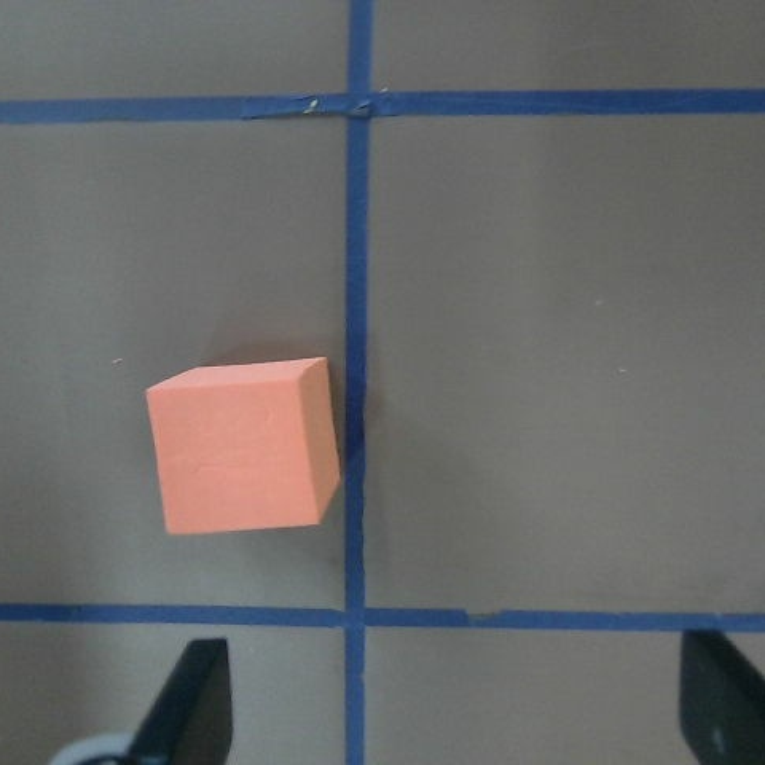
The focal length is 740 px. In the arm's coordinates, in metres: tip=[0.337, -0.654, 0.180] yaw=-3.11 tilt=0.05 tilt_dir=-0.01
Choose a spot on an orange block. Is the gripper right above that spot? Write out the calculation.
Orange block: at (244, 434)
Going straight down, the gripper lands at: (441, 462)
Gap right in the picture ≈ -0.075 m
Gap up in the picture ≈ 0.025 m
Picture right, in the arm's axes = (cos(yaw), sin(yaw)) = (cos(-3.11), sin(-3.11)) = (-1.000, -0.032)
Picture up, in the arm's axes = (-sin(yaw), cos(yaw)) = (0.032, -1.000)
Move = gap right · picture right + gap up · picture up = -0.075 · (-1.000, -0.032) + 0.025 · (0.032, -1.000) = (0.076, -0.023) m
Goal = tip + move = (0.337, -0.654) + (0.076, -0.023) = (0.413, -0.677) m
Length of the move = √(0.076² + (-0.023)²) = 0.079 m
Lined up (within 0.02 m)? 0.079 ≥ 0.02, so no
